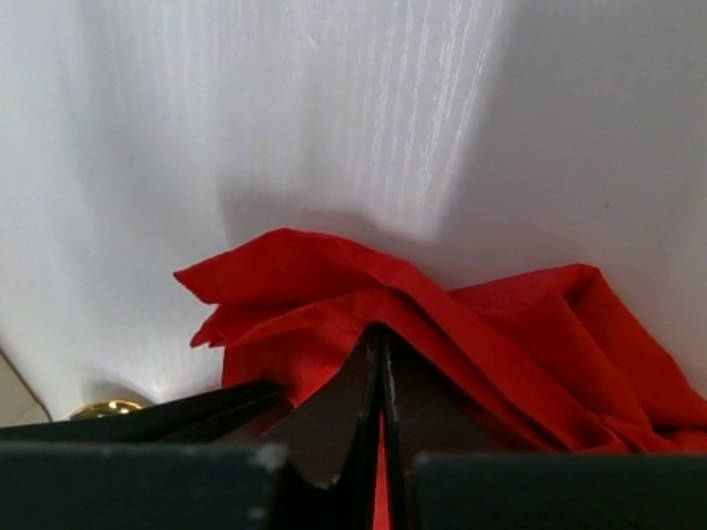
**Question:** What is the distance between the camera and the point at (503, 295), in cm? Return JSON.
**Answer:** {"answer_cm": 12.0}

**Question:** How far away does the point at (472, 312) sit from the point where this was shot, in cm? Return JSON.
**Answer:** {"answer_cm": 12.0}

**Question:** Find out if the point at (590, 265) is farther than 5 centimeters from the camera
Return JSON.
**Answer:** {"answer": true}

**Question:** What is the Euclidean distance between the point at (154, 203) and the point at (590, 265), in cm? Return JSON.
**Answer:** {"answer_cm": 11.9}

